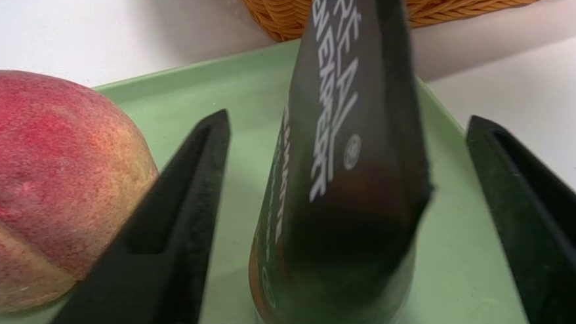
I want to know how far pixel [482, 77] is from the camera. about 230 mm
Guess how far pixel [78, 39] is from the lens. about 250 mm
Can you tell how far pixel [109, 250] is from the camera? about 78 mm
How far back from the lens is pixel [176, 106]? about 212 mm
What's the as-the-crow-flies distance from pixel [482, 77] to pixel [382, 80]? about 213 mm
Need to know the nearer one: pixel [382, 80] or pixel [426, 238]. pixel [382, 80]
